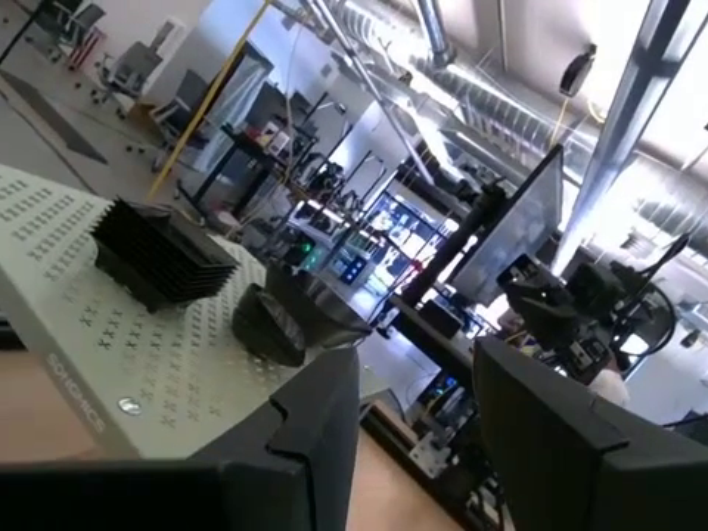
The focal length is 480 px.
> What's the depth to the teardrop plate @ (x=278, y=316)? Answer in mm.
336 mm
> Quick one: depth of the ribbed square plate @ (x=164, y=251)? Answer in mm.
255 mm
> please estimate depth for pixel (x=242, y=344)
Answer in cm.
31.7 cm
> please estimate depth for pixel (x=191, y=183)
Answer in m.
4.154 m
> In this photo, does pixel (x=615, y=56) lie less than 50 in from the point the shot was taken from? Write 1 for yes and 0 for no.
0
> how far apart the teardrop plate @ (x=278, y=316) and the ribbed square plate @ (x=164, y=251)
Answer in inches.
4.1 in
